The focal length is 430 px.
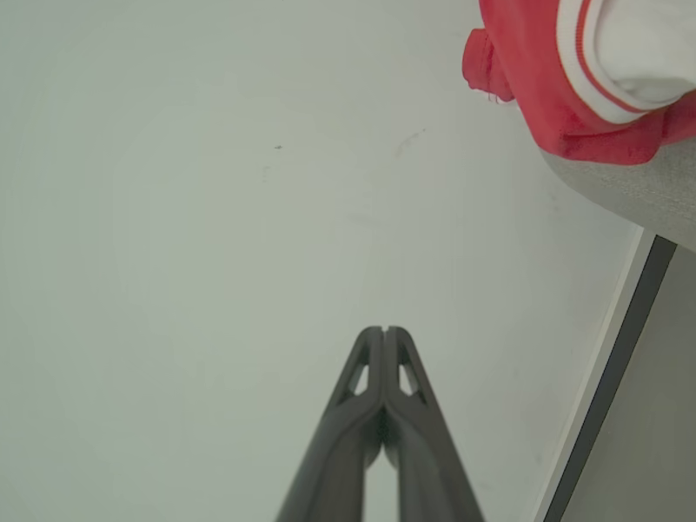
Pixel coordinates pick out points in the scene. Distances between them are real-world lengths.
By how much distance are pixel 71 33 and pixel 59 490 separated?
2.485ft

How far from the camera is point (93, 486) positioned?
758mm

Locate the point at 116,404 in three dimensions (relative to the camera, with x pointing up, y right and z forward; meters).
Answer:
(-0.238, -0.385, 0.701)

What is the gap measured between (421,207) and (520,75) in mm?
394

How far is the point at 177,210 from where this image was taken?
23.55 inches

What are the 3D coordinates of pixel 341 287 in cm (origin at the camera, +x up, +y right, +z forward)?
(-4.0, -1.4, 62.6)

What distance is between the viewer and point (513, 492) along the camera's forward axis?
0.748 meters

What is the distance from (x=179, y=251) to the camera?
61.6 cm

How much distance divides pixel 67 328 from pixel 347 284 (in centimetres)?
42.9

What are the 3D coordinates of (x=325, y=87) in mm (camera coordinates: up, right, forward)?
(210, -29, 544)

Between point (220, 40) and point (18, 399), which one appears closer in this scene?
point (220, 40)

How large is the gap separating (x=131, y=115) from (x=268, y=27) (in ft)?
0.661

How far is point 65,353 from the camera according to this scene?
672 mm

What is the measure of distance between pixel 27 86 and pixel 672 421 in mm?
980

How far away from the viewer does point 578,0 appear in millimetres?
149

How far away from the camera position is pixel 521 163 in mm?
563

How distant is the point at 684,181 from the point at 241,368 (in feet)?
2.037

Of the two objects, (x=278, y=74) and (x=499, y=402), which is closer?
(x=278, y=74)

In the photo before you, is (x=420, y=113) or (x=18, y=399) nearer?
(x=420, y=113)

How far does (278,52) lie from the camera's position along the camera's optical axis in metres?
0.534

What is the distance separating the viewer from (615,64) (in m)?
0.142
